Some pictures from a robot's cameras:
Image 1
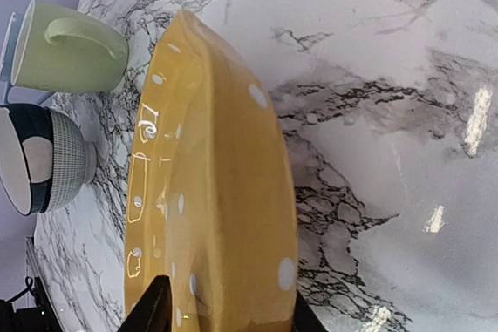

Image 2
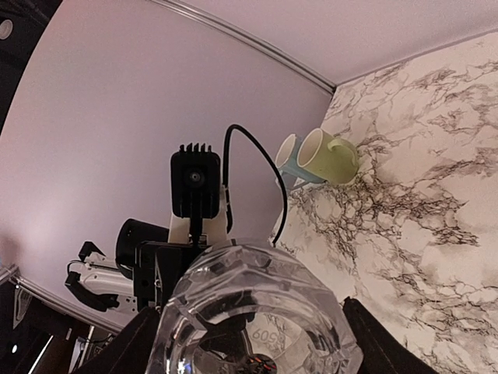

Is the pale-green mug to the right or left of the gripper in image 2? right
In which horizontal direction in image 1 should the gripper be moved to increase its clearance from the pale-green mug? right
